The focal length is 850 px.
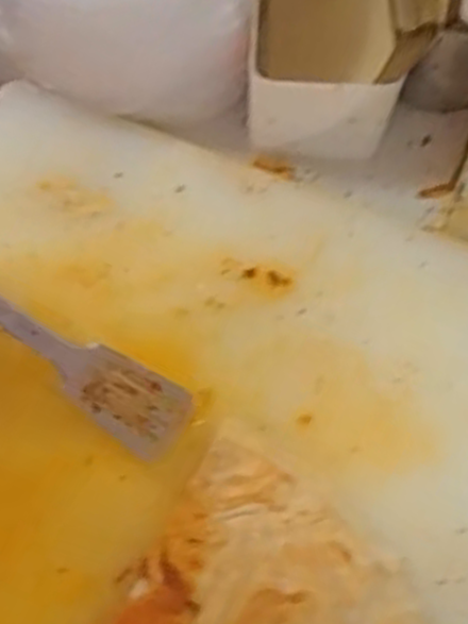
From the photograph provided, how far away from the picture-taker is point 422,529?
1.857ft

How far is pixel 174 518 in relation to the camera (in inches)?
21.86

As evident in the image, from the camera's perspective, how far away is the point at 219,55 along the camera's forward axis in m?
0.715

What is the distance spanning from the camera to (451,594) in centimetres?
54.4

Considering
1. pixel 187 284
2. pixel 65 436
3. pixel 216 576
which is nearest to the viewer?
pixel 216 576

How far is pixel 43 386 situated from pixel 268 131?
0.276 metres

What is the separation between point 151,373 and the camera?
54.8 centimetres

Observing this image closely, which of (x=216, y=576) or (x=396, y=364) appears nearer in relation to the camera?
(x=216, y=576)

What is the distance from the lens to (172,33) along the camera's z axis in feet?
2.225

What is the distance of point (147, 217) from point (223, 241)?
0.065m

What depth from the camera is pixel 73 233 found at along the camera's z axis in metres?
0.677

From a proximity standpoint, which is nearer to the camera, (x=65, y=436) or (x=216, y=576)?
(x=216, y=576)

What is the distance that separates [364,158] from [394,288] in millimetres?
139

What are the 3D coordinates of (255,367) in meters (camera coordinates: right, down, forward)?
(0.015, 0.043, 0.630)

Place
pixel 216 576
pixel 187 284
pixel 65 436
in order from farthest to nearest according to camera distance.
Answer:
pixel 187 284, pixel 65 436, pixel 216 576

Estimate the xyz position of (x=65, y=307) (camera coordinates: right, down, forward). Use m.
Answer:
(-0.132, -0.002, 0.656)

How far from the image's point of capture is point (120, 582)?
1.771 feet

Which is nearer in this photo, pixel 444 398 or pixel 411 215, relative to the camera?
pixel 444 398

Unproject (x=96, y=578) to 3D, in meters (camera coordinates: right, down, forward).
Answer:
(-0.092, 0.178, 0.542)

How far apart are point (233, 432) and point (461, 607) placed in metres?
0.190

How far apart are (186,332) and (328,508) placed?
17.3cm

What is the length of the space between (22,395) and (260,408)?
0.570 ft

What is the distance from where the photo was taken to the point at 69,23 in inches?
26.73
